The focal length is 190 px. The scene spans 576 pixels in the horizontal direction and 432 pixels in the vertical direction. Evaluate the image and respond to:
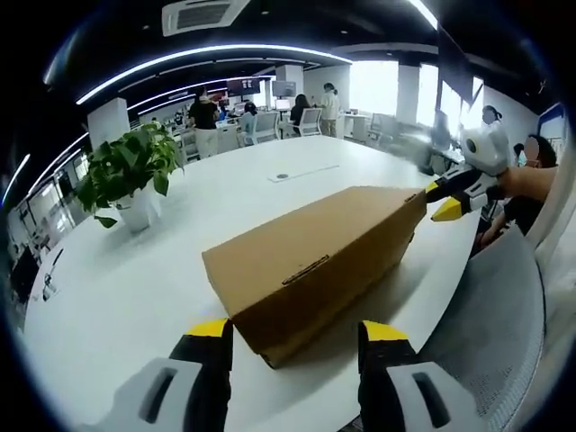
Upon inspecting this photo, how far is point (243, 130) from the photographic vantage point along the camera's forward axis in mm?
2514

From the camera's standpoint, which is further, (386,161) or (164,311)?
(386,161)

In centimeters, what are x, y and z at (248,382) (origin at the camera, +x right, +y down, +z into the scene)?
(-6.0, 18.4, 17.9)

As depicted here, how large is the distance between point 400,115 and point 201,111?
420.4 centimetres

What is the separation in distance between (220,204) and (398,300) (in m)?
0.491

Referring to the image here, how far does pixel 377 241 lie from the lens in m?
0.164

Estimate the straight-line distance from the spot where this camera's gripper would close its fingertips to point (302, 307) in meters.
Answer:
0.007

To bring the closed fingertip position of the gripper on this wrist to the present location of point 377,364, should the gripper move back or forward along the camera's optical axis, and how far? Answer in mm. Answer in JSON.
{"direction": "back", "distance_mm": 59}

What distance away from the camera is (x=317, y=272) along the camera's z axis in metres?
0.128

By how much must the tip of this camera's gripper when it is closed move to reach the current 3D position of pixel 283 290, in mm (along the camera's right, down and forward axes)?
(-6, -16, -9)

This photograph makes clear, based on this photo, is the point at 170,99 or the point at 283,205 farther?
the point at 170,99

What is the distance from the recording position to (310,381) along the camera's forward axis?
0.598 ft

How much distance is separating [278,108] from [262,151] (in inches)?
116.16

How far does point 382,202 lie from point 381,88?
521.5cm

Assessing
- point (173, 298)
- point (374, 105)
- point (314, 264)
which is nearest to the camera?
point (314, 264)

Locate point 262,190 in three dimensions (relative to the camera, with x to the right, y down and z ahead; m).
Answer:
(-0.106, -0.137, 0.561)

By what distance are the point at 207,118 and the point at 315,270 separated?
2811 millimetres

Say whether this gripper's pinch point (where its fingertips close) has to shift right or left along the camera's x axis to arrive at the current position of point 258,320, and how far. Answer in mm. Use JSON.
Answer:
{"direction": "left", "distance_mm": 21}

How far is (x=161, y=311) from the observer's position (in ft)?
0.815

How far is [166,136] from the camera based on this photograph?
0.431 m

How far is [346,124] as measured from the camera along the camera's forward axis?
398.9cm

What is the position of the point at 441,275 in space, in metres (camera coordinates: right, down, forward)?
(0.283, 0.079, 0.288)

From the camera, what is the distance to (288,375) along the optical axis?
0.189m

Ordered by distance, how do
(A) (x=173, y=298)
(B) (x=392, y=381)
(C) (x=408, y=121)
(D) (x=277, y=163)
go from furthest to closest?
(C) (x=408, y=121) > (D) (x=277, y=163) > (A) (x=173, y=298) > (B) (x=392, y=381)

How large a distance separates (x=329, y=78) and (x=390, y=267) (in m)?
6.131

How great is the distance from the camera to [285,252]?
0.500 ft

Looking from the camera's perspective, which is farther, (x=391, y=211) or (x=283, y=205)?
(x=283, y=205)
